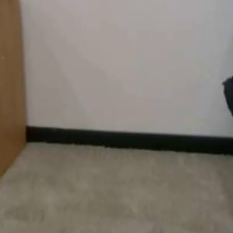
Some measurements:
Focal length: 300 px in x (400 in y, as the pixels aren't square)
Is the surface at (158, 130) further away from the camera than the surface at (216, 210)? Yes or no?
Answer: Yes.
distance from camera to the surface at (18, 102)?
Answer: Around 1.059 meters.
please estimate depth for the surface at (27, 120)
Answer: Around 1.157 meters.
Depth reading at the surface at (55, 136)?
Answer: Around 1.153 meters.
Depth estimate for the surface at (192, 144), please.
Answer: Around 1.113 meters.
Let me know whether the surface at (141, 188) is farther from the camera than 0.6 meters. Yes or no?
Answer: Yes.
